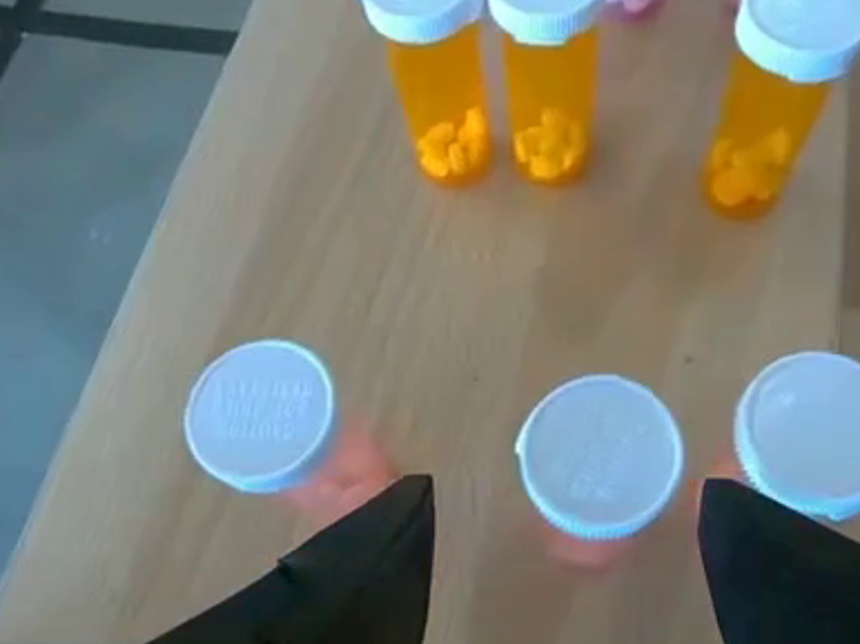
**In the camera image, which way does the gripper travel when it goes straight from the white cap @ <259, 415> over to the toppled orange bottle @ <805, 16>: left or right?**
right

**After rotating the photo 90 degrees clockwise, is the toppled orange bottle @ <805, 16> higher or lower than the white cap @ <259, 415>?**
lower

